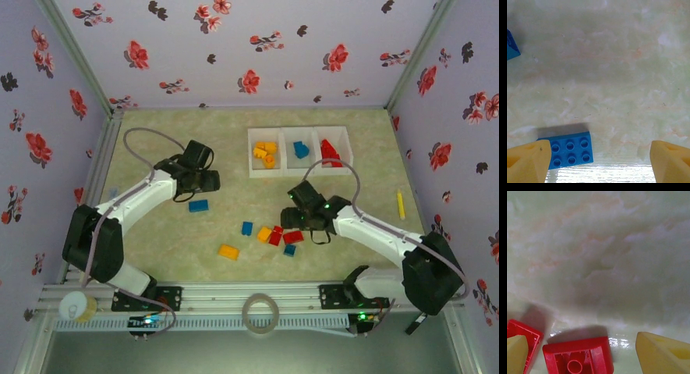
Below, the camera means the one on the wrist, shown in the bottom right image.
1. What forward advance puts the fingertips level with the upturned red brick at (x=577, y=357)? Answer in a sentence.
That'd be 2.2 cm.
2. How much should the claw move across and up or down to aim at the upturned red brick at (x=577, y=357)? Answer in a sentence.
You'd go 0.3 cm left and 4.3 cm down.
